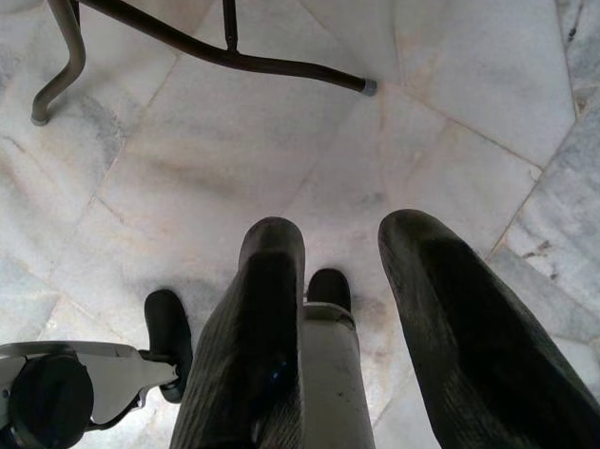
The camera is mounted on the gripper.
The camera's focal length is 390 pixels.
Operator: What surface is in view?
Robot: It is a pale, marble-like tiled floor.
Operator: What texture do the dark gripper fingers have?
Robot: Fine ridges
Operator: From this vantage point, how far off is the surface at [101, 205]? (in millimetres) Roughly is fine.
Robot: 699
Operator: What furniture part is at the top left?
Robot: Leg
